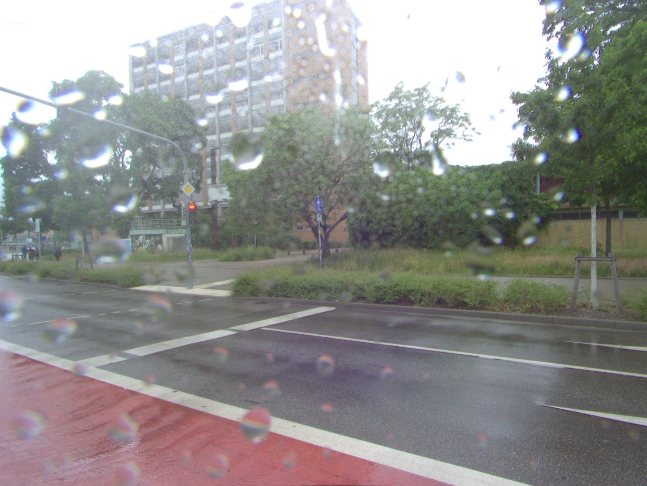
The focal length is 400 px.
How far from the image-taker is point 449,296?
9.23 m

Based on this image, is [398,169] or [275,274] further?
[398,169]

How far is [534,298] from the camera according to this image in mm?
8288

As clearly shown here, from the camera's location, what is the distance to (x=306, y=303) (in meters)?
10.9

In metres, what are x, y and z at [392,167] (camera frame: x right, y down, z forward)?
(3.32, -3.47, 18.95)

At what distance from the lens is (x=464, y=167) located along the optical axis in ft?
88.5

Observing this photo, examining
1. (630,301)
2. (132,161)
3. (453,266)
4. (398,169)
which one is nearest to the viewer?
(630,301)

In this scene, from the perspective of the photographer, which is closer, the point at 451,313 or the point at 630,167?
the point at 451,313

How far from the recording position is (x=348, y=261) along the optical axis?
1872 centimetres

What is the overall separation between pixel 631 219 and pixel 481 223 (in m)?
8.43

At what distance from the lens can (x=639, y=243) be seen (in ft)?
74.9

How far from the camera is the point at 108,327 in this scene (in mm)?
7923

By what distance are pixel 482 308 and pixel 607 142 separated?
401 cm

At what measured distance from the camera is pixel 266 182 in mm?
17553

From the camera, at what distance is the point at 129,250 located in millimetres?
37146

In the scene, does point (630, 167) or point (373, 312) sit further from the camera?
point (630, 167)

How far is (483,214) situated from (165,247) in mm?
27571

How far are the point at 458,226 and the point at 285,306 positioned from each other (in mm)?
13368

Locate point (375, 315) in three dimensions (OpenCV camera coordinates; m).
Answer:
(1.30, 1.71, 9.71)

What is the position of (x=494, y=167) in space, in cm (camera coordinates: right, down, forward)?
(1112, -470, 2544)

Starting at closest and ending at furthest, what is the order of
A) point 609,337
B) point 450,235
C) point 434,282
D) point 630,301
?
point 609,337 → point 630,301 → point 434,282 → point 450,235

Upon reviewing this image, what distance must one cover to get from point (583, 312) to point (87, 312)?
11.5 metres

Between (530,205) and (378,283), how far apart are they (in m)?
19.1
